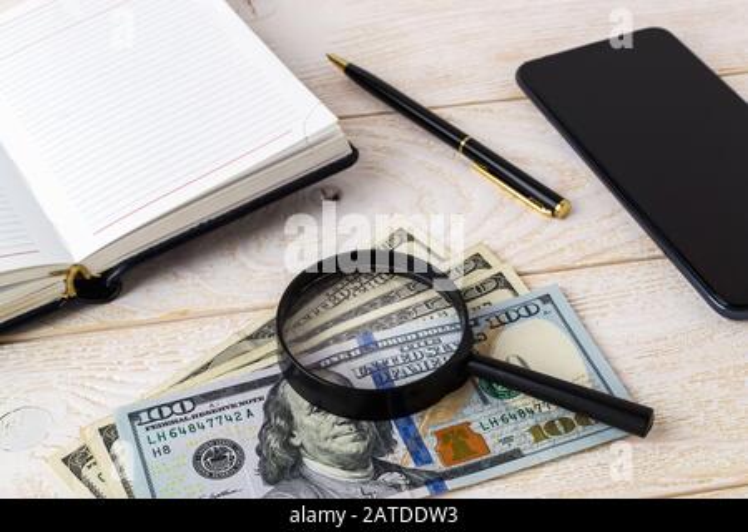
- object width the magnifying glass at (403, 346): 5.1 centimetres.
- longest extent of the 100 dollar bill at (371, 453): 15.5 centimetres.
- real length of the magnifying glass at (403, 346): 12.3 centimetres.
